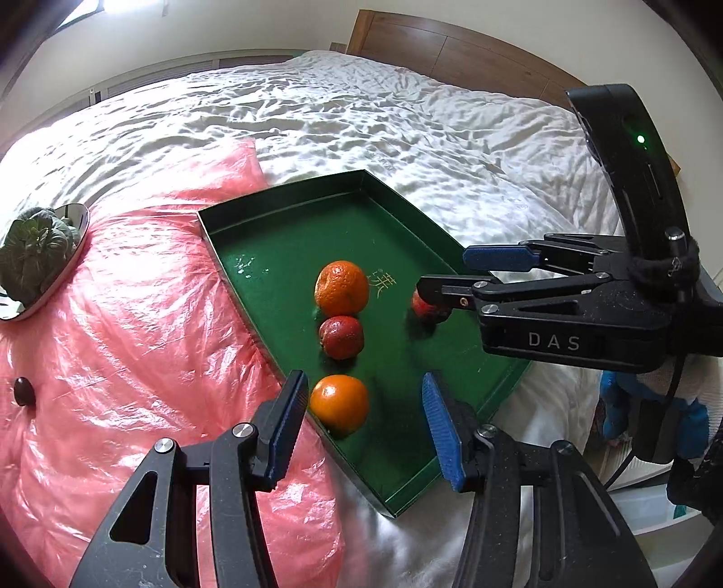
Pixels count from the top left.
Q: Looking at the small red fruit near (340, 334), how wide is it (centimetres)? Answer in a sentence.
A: A grasp on the small red fruit near (340, 334) requires a jaw opening of about 3.0 cm.
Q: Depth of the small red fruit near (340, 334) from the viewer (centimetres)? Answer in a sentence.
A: The distance between the lens and the small red fruit near (340, 334) is 18.8 cm.
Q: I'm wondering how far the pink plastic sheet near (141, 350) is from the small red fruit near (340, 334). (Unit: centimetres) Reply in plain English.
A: Straight-line distance, the small red fruit near (340, 334) to the pink plastic sheet near (141, 350): 14.8 cm.
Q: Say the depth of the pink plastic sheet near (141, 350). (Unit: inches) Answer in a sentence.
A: Relative to the camera, the pink plastic sheet near (141, 350) sits at a depth of 5.9 in.
